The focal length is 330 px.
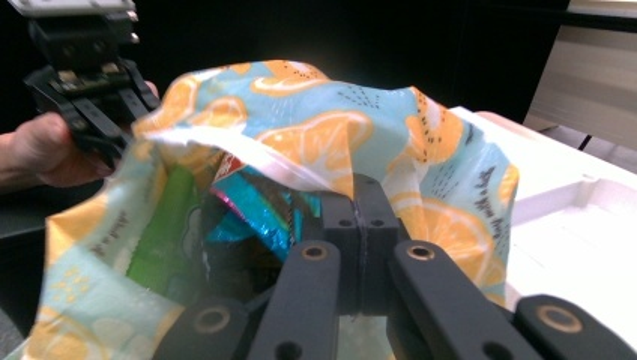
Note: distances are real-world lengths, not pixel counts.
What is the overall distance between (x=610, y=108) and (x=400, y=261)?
5.538 feet

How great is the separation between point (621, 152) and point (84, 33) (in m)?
2.160

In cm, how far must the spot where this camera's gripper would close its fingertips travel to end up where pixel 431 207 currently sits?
5.0

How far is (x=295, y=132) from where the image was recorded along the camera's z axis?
0.114 meters

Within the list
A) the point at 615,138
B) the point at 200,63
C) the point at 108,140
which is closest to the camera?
the point at 108,140

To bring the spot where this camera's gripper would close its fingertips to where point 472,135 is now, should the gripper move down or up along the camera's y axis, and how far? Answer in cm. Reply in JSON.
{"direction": "up", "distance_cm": 2.7}

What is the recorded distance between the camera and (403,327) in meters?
0.070

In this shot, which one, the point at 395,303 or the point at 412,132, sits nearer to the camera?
the point at 395,303

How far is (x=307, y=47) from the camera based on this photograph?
3.931 ft

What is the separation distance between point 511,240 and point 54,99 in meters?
0.400

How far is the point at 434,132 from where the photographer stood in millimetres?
144

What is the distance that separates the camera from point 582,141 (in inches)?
66.65

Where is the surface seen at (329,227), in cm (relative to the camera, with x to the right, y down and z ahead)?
(0.3, 1.2, 8.2)

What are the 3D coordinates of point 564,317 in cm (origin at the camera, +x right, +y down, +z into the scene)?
(4.0, 2.3, 5.3)

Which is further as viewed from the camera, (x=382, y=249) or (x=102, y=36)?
(x=102, y=36)

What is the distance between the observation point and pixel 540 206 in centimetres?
33.9

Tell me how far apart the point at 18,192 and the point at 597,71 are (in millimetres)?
1758

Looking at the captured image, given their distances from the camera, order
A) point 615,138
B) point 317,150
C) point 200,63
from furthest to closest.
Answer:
point 615,138 → point 200,63 → point 317,150

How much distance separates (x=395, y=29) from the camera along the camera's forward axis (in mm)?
1299

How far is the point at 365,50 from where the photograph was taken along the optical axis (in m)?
1.285

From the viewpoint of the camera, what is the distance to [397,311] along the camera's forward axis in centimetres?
7.4

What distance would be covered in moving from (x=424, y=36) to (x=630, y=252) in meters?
1.267

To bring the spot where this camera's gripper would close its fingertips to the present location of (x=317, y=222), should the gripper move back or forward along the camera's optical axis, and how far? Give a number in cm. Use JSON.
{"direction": "back", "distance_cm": 2.1}

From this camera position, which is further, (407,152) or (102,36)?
(102,36)

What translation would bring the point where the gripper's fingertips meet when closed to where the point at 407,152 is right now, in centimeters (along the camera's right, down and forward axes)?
(2.5, -1.7, 1.0)

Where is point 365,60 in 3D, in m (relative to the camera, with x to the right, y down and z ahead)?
(0.192, -0.475, 1.304)
